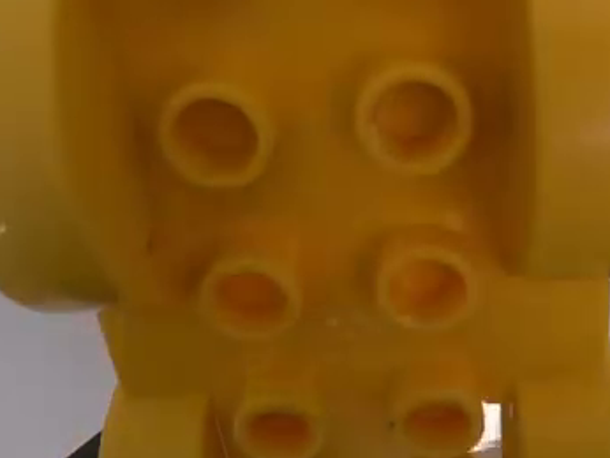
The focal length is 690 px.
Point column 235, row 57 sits 61 mm from the camera.
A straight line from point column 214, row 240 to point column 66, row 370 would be 150 mm long.
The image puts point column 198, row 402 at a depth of 76 mm.
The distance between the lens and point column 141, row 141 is 65 mm.
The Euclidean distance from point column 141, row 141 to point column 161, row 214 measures 7 mm.
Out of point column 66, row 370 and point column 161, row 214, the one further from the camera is point column 66, row 370.
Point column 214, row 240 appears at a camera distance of 67 mm.
